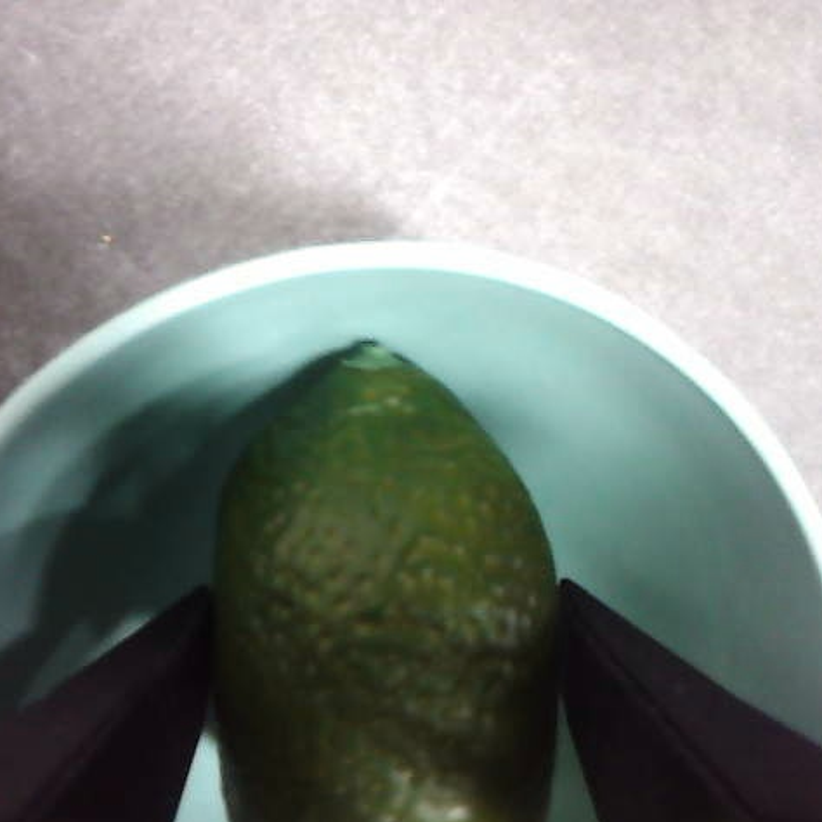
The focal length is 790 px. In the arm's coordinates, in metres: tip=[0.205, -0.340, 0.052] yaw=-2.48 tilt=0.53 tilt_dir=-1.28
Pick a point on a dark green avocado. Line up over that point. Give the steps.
Dark green avocado: pixel (384, 592)
Spot straight below the gripper: (393, 606)
Offset right in the picture ≈ -0.009 m
Offset up in the picture ≈ 0.005 m
Picture right, in the arm's axes = (cos(yaw), sin(yaw)) = (cos(-2.48), sin(-2.48)) = (-0.789, -0.614)
Picture up, in the arm's axes = (-sin(yaw), cos(yaw)) = (0.614, -0.789)
Move = offset right × picture right + offset up × picture up = -0.009 × (-0.789, -0.614) + 0.005 × (0.614, -0.789) = (0.010, 0.002) m
New position = tip + move = (0.205, -0.340) + (0.010, 0.002) = (0.215, -0.338) m
Distance to move = √(0.010² + 0.002²) = 0.010 m
Already lined up (within 0.02 m)? 0.010 < 0.02, so yes
